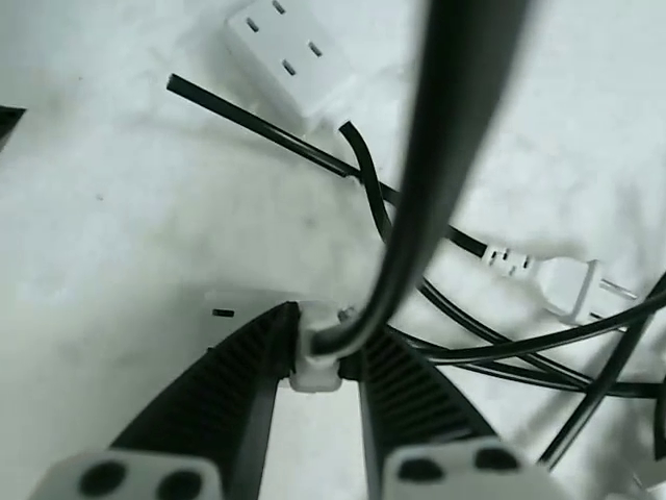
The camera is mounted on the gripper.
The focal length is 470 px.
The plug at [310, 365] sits 12.2 cm from the camera.
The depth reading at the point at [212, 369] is 10.1 cm.
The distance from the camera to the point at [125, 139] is 17.2 cm.
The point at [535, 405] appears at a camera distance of 16.3 cm.
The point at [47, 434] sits 15.5 cm from the camera.
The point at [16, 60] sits 17.5 cm from the camera.
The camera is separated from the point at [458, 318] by 16.1 cm.
